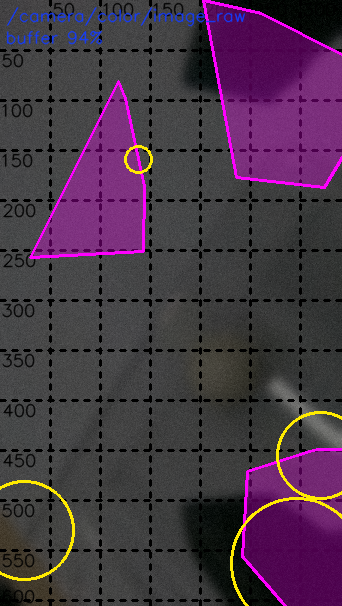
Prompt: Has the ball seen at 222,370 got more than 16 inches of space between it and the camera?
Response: nope

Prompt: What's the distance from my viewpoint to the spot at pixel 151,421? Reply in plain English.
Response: It's about 11.0 inches away.

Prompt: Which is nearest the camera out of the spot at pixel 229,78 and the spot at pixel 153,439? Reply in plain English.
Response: The spot at pixel 229,78 is nearer.

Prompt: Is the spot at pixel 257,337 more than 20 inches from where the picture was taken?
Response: nope

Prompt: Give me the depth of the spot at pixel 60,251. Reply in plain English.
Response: 12.4 inches.

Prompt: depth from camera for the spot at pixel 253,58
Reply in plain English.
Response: Depth: 3.3 inches.

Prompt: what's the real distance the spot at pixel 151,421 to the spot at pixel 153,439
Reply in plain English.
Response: 0.5 inches or so.

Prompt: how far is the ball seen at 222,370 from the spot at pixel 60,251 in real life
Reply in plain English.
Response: Around 6.7 inches, point to point.

